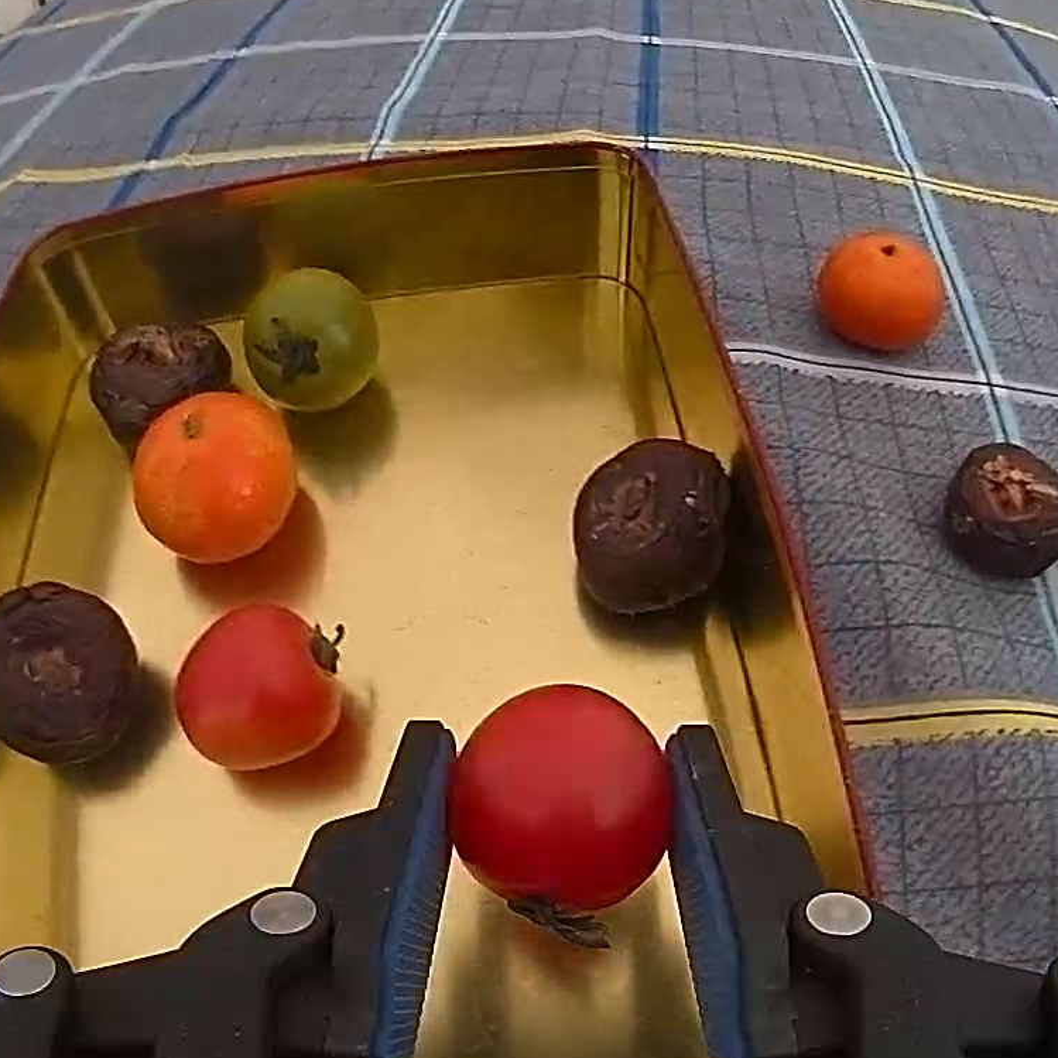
Between the red tomato at [254, 690] and the green fruit at [310, 332], the one more in the foreground is the red tomato.
To fit around the brown fruit at [656, 504], the fingers should spread 3.2 centimeters.
The z-distance from the camera to the brown fruit at [656, 504] is 17.6 centimeters.
The distance from the camera to the tangerine at [215, 466] is 18.1 centimeters.
